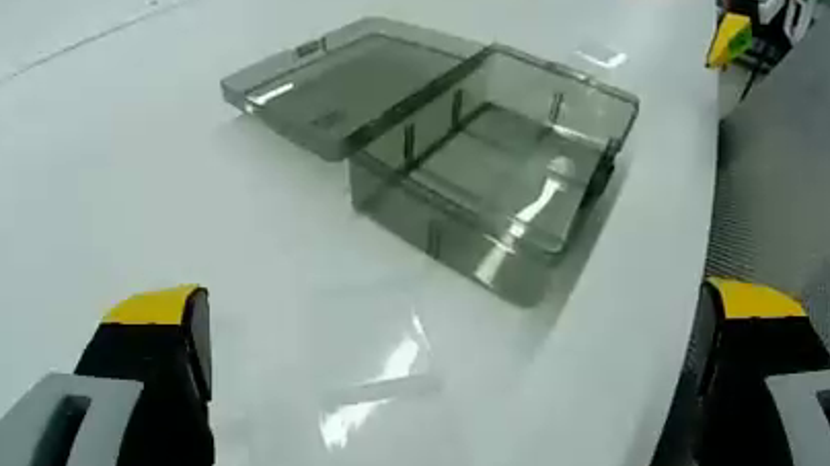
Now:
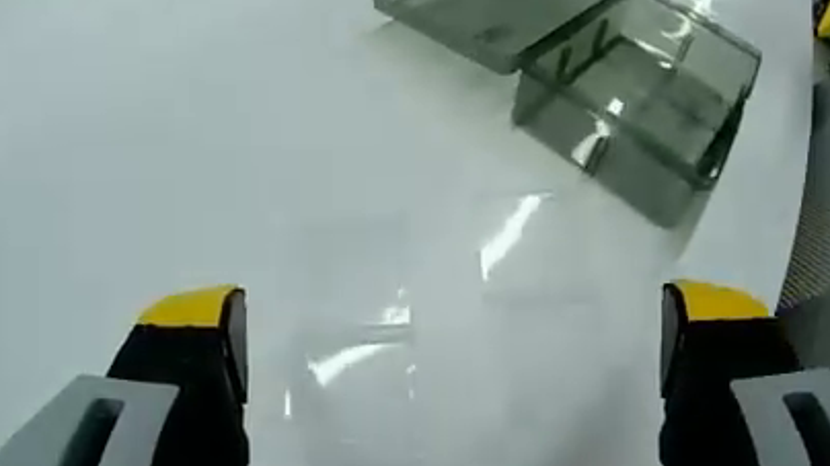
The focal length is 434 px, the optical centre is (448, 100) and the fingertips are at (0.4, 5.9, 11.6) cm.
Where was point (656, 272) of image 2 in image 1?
[515, 360]
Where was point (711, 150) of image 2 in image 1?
[576, 216]
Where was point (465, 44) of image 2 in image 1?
[304, 132]
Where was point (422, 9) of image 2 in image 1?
[269, 99]
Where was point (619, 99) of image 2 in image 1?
[473, 173]
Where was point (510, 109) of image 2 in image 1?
[350, 198]
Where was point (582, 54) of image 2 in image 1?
[436, 129]
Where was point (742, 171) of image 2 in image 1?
[625, 230]
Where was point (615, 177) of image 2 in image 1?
[459, 260]
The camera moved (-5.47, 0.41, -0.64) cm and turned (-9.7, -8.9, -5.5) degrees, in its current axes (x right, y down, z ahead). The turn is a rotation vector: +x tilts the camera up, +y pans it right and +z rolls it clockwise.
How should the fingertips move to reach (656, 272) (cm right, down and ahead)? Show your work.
Same point in image 1: (515, 360)
Lens distortion: too large to triangulate
Estimated depth ≈ 18.3 cm
Right of the camera ≈ 10.2 cm
Down from the camera ≈ 8.4 cm
From the fingertips = (right, down, depth) - fingertips = (10.2, 8.4, 18.3) - (0.4, 5.9, 11.6) = (9.8, 2.5, 6.7) cm
Is that point where the fingertips would close? no
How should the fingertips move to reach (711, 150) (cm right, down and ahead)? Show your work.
Same point in image 1: (576, 216)
Lens distortion: too large to triangulate
Estimated depth ≈ 21.4 cm
Right of the camera ≈ 15.0 cm
Down from the camera ≈ 2.9 cm
From the fingertips = (right, down, depth) - fingertips = (15.0, 2.9, 21.4) - (0.4, 5.9, 11.6) = (14.6, -3.0, 9.8) cm
Is that point where the fingertips would close? no
